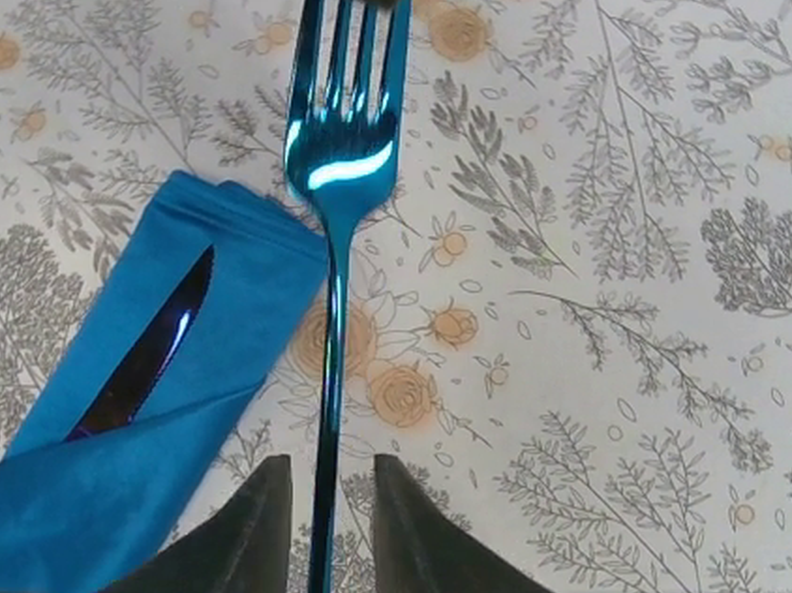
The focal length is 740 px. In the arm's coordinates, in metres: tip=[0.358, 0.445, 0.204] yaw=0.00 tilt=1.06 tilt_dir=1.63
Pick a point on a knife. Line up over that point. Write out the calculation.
Knife: pixel (136, 378)
Spot straight below the gripper: (382, 495)
Offset right in the picture ≈ -0.111 m
Offset up in the picture ≈ 0.053 m
Picture right, in the arm's axes = (cos(yaw), sin(yaw)) = (cos(0.00), sin(0.00)) = (1.000, 0.000)
Picture up, in the arm's axes = (-sin(yaw), cos(yaw)) = (0.000, 1.000)
Move = offset right · picture right + offset up · picture up = -0.111 · (1.000, 0.000) + 0.053 · (0.000, 1.000) = (-0.111, 0.053) m
Goal = tip + move = (0.358, 0.445) + (-0.111, 0.053) = (0.247, 0.498) m
Distance to move = √((-0.111)² + 0.053²) = 0.123 m
Lined up to begin with (within 0.02 m)? 0.123 ≥ 0.02, so no
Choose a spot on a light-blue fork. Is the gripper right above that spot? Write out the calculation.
Light-blue fork: pixel (344, 136)
Spot straight below the gripper: (382, 495)
Offset right in the picture ≈ 0.005 m (measured in the arm's xy plane; from this camera angle, the point appears left of the landing spot)
Offset up in the picture ≈ 0.066 m
Picture right, in the arm's axes = (cos(yaw), sin(yaw)) = (cos(0.00), sin(0.00)) = (1.000, 0.000)
Picture up, in the arm's axes = (-sin(yaw), cos(yaw)) = (0.000, 1.000)
Move = offset right · picture right + offset up · picture up = 0.005 · (1.000, 0.000) + 0.066 · (0.000, 1.000) = (0.005, 0.066) m
Goal = tip + move = (0.358, 0.445) + (0.005, 0.066) = (0.363, 0.511) m
Distance to move = √(0.005² + 0.066²) = 0.066 m
Lined up (within 0.02 m)? 0.066 ≥ 0.02, so no
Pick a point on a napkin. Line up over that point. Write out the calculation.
Napkin: pixel (68, 515)
Spot straight below the gripper: (382, 495)
Offset right in the picture ≈ -0.135 m
Offset up in the picture ≈ -0.009 m
Picture right, in the arm's axes = (cos(yaw), sin(yaw)) = (cos(0.00), sin(0.00)) = (1.000, 0.000)
Picture up, in the arm's axes = (-sin(yaw), cos(yaw)) = (0.000, 1.000)
Move = offset right · picture right + offset up · picture up = -0.135 · (1.000, 0.000) + (-0.009) · (0.000, 1.000) = (-0.135, -0.009) m
Goal = tip + move = (0.358, 0.445) + (-0.135, -0.009) = (0.223, 0.436) m
Distance to move = √((-0.135)² + (-0.009)²) = 0.135 m
Lined up to begin with (within 0.02 m)? 0.135 ≥ 0.02, so no
